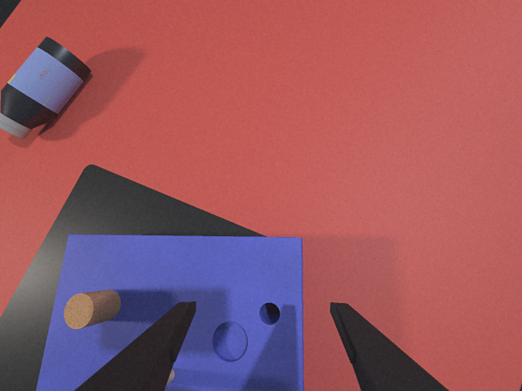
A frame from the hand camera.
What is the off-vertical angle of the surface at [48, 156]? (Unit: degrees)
90 degrees.
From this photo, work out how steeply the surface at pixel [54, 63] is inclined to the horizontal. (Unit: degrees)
46 degrees.
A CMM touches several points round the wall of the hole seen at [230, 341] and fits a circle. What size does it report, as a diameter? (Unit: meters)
0.025 meters.
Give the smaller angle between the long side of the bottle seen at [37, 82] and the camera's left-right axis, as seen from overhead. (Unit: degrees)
57 degrees.
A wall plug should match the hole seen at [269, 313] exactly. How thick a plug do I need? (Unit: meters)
0.014 meters.
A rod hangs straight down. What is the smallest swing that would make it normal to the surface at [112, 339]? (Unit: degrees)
0 degrees.
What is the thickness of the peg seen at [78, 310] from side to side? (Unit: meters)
0.022 meters.
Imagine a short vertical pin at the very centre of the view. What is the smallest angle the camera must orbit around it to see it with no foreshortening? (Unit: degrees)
73 degrees.
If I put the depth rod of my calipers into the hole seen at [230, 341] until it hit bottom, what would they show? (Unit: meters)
0.005 meters.
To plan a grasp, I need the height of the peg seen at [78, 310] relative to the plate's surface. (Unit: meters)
0.026 meters.
